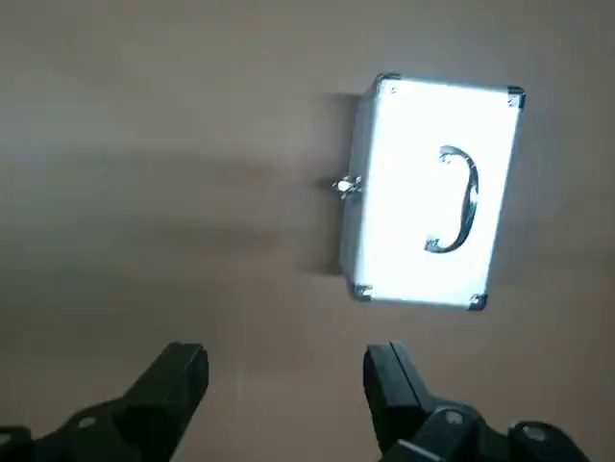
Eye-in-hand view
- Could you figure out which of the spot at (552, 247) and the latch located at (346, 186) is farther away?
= spot at (552, 247)
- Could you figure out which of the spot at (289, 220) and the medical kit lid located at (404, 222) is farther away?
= spot at (289, 220)
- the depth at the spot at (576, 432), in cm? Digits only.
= 63.2
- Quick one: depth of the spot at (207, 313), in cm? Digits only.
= 57.5
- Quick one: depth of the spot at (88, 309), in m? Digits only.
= 0.568
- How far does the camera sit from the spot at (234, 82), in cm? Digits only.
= 51.4
